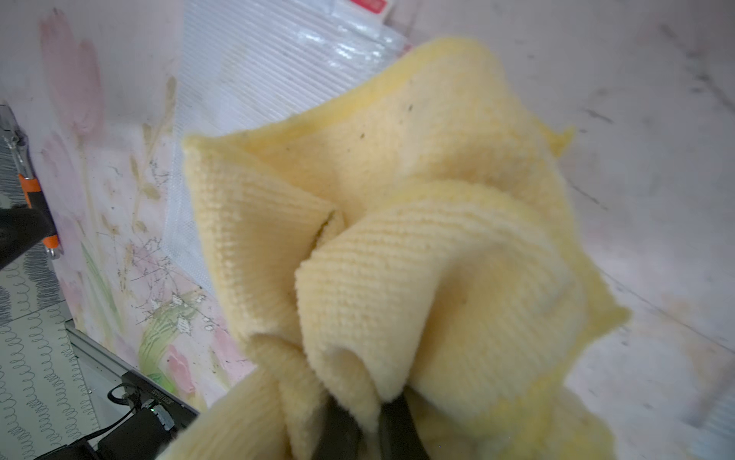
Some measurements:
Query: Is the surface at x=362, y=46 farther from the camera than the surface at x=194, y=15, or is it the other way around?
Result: the surface at x=194, y=15
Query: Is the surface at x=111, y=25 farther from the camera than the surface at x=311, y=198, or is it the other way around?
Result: the surface at x=111, y=25
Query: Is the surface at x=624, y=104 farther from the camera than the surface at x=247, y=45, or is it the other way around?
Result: the surface at x=247, y=45
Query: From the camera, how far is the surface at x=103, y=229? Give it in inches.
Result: around 12.4 inches
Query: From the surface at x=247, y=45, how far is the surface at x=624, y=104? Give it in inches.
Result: around 7.8 inches
